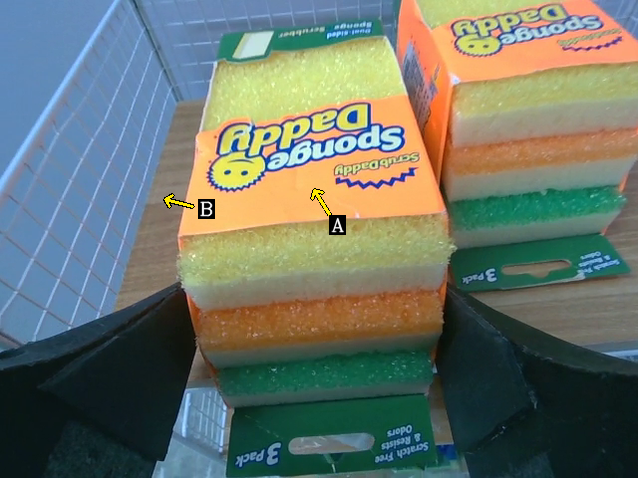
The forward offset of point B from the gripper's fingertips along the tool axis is 6 cm.
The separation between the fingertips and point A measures 5 cm.
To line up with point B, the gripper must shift left.
